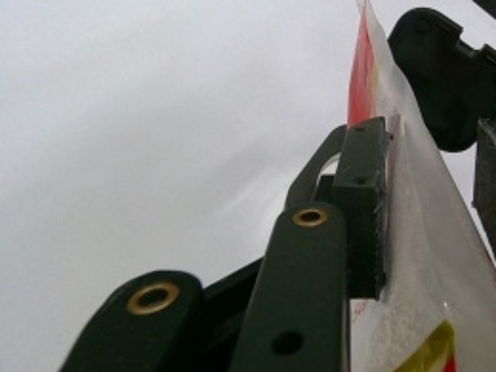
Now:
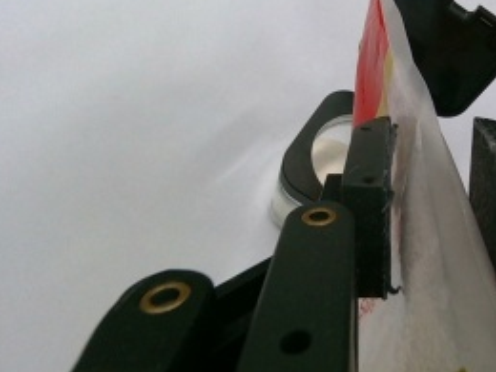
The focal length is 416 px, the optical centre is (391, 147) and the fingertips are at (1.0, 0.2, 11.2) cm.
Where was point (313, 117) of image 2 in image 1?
[319, 151]
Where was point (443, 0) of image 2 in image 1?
[449, 39]
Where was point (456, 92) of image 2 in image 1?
[462, 127]
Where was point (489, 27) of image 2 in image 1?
[495, 65]
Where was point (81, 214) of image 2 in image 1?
[84, 244]
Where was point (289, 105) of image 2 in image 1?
[295, 137]
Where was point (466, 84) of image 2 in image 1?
[472, 120]
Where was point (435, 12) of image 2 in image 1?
[441, 49]
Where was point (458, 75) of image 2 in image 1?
[464, 109]
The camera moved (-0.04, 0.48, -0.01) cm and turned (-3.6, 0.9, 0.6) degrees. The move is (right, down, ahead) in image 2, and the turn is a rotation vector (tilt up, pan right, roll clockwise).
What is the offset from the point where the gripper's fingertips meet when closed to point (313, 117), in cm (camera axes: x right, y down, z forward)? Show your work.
Same point in image 1: (319, 151)
Lens distortion: small
Without the rotation = (319, 151) rotated by (3.6, -0.9, -0.6) degrees = (312, 126)
Shift in y = 126 - 117 = 9 px, too small to triangulate
Depth ≈ 23.5 cm
Right of the camera = (x - centre x) × depth / focal length = (313 - 391) × 23.5 / 416 = -4.4 cm
Down from the camera = (y - centre y) × depth / focal length = (117 - 147) × 23.5 / 416 = -1.7 cm
Offset = (right, down, depth) - fingertips = (-4.4, -1.7, 23.5) - (1.0, 0.2, 11.2) = (-5.4, -1.9, 12.3) cm
Is that point where the fingertips would close? no
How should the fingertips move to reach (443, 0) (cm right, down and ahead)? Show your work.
Same point in image 1: (449, 39)
Lens distortion: small
Without the rotation = (449, 39) rotated by (3.6, -0.9, -0.6) degrees = (442, 10)
Shift in y = 10 - 0 = 10 px
Pixels from centre = 10 - 147 = -137 px
Depth = (focal length × move down - pixels from centre × move ahead) / shift = (416 × 0.48 - (-137) × (-0.01)) / 10 = (199.68 - 1.37) / 10 = 198.31 / 10 = 19.8 cm
Right of the camera = (x - centre x) × depth / focal length = (443 - 391) × 19.8 / 416 = 2.5 cm
Down from the camera = (y - centre y) × depth / focal length = (0 - 147) × 19.8 / 416 = -7.0 cm
Offset = (right, down, depth) - fingertips = (2.5, -7.0, 19.8) - (1.0, 0.2, 11.2) = (1.5, -7.2, 8.6) cm
Is that point where the fingertips would close? no
